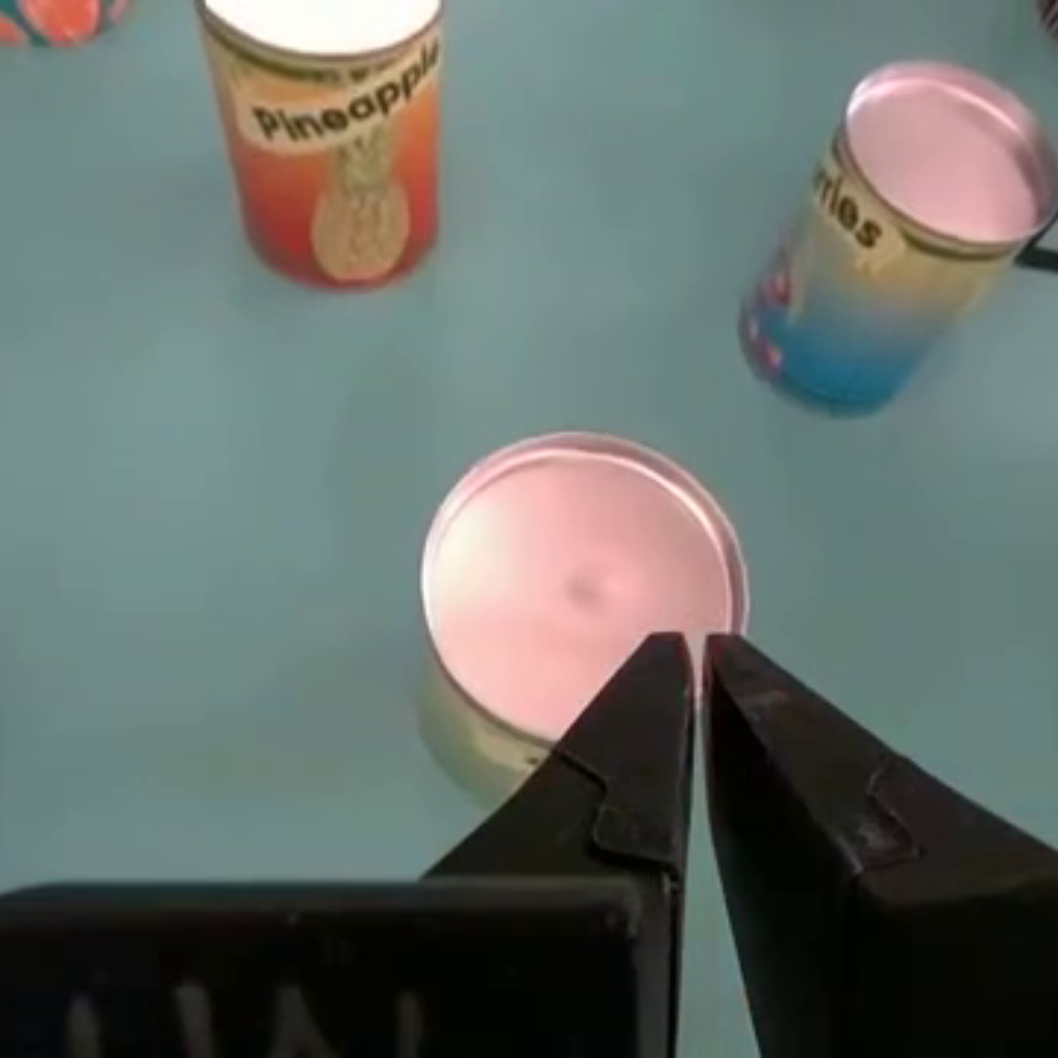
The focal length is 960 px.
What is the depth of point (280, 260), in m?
0.314
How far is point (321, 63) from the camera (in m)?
0.243
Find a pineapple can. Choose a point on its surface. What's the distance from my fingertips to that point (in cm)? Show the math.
Where the fingertips would meet: at (717, 687), depth ~ 10.9 cm
Pineapple can: at (324, 133), depth ~ 26.3 cm
Forward = object depth - fingertip depth = 26.3 - 10.9 = 15.4 cm
Right of the fingertips ~ -9.4 cm
Down from the fingertips ~ -12.7 cm
Straight-line distance = sqrt(forward**2 + right**2 + down**2) = sqrt(15.4**2 + (-9.4)**2 + (-12.7)**2) = 22.1 cm
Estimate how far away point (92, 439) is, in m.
0.285
